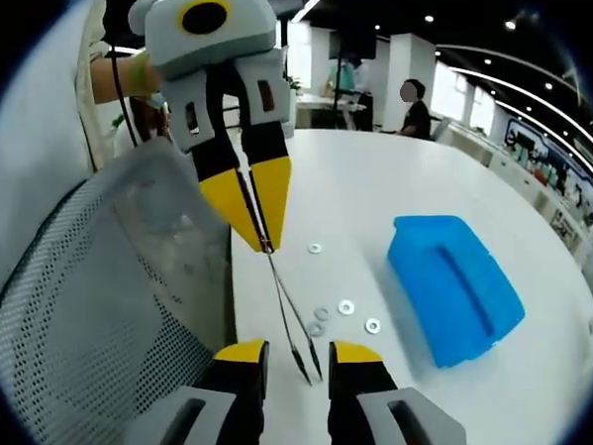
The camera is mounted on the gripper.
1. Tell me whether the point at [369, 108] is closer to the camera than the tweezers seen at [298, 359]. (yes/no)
No
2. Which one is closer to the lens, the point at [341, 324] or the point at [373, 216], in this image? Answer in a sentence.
That's the point at [341, 324].
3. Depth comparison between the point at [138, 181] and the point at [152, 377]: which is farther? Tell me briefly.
Farther: the point at [138, 181]
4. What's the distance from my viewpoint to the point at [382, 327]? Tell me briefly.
16.7 cm from the camera.
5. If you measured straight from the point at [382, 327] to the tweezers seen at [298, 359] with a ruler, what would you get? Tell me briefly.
About 8.4 cm apart.
